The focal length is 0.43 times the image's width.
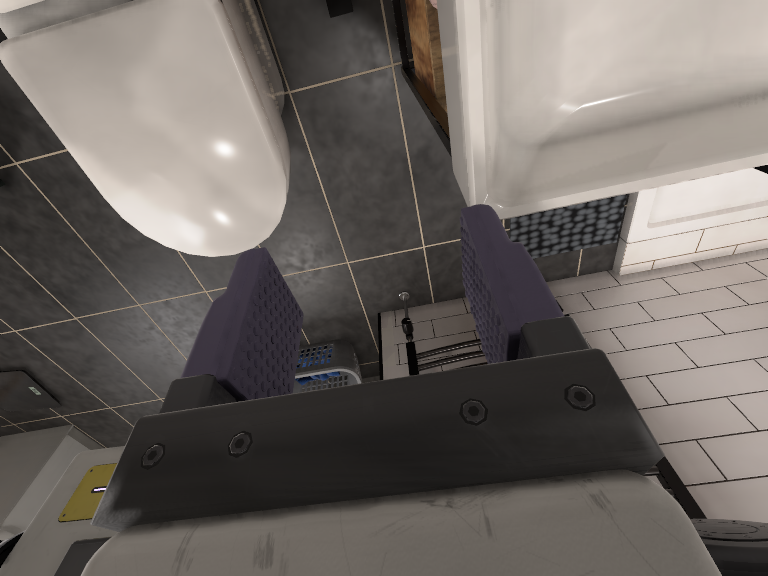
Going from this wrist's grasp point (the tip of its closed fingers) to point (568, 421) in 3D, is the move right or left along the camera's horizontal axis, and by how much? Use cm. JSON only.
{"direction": "right", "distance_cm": 3.4}

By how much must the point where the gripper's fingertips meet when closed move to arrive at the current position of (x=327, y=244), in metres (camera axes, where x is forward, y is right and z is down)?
(1.169, -0.207, -0.155)

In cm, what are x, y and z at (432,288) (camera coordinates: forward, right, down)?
(144.7, 20.2, 0.2)

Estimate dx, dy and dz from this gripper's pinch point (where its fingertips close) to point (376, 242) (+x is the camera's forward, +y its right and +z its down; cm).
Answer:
(117.1, -2.4, -16.3)

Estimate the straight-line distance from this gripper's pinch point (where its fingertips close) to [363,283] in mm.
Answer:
1290

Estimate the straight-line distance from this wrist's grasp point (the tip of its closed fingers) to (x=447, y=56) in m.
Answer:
0.231

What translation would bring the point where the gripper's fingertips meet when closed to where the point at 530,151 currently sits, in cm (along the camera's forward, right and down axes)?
(18.3, 13.7, -11.6)

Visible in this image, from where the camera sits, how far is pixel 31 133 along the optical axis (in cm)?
103.3

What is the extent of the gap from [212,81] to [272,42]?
0.474m

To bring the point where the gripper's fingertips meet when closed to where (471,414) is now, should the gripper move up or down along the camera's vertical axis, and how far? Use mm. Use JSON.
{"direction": "down", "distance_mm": 30}

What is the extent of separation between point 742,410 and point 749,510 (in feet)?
0.879

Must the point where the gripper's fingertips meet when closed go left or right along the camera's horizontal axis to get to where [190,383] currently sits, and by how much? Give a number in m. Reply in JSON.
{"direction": "left", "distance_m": 0.042}

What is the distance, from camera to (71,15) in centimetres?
54.4

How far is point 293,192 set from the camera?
1.172 m

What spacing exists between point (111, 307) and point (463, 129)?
1.699 metres

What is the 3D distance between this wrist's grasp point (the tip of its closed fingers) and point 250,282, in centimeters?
4.4

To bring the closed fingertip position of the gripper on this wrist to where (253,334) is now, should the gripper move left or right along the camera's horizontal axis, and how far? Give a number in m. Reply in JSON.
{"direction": "left", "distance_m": 0.034}

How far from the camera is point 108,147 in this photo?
0.621 m

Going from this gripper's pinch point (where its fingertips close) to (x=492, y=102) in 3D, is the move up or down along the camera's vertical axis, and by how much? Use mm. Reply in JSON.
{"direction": "up", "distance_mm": 134}

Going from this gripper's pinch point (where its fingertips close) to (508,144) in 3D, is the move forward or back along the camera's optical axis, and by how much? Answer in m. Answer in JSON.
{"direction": "forward", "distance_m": 0.179}
